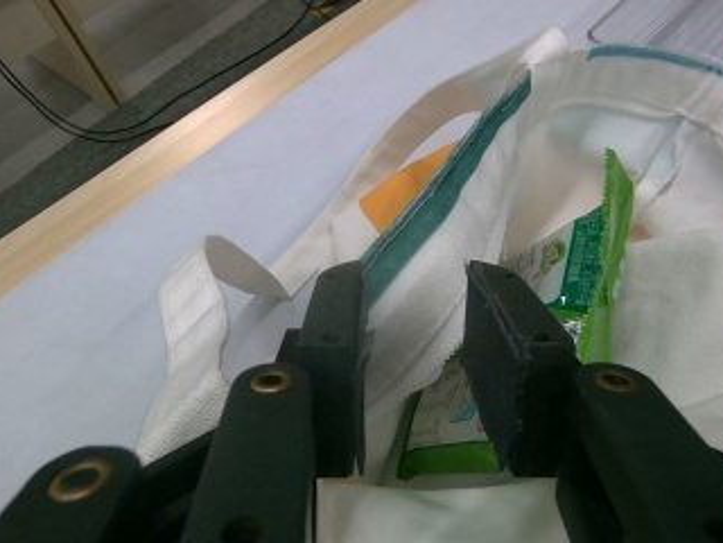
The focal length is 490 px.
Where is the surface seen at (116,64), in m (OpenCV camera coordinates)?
(-0.736, -0.621, 1.474)

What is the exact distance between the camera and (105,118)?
1.362m

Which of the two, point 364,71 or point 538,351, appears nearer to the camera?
point 538,351

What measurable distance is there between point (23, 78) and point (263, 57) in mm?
717

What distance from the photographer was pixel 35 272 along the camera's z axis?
1.133 ft

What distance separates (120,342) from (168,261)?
0.062 metres

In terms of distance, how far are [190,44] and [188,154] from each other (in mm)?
1314

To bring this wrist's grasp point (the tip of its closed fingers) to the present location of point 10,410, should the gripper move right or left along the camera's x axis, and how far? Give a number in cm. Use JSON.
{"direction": "left", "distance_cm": 22.2}

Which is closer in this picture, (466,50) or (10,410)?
(10,410)

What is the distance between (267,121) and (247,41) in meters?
1.271

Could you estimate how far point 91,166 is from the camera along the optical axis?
1276 millimetres

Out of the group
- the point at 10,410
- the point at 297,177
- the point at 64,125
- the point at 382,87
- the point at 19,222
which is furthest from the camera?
the point at 64,125

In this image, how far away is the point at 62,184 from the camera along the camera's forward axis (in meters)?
1.254

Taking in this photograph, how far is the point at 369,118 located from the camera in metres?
0.394

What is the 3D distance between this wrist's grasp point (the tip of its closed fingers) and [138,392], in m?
0.240

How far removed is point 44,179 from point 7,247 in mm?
1059

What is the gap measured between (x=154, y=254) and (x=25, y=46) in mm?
1275

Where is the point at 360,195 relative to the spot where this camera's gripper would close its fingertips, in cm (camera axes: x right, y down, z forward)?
(-1.2, -5.8, 21.3)

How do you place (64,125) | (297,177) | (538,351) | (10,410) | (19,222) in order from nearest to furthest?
(538,351) → (10,410) → (297,177) → (19,222) → (64,125)

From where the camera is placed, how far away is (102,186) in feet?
1.311

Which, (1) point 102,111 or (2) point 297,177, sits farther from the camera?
(1) point 102,111

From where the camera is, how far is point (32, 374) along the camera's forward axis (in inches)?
12.04

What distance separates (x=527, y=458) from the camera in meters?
0.078

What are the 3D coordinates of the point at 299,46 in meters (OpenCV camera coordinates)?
(-0.059, -0.212, 0.462)

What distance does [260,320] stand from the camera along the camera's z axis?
11.82 inches

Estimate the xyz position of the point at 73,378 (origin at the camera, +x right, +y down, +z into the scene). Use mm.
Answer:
(-177, 66, 302)

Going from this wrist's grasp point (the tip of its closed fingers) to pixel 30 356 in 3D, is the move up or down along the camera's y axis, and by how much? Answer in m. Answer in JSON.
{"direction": "down", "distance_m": 0.046}
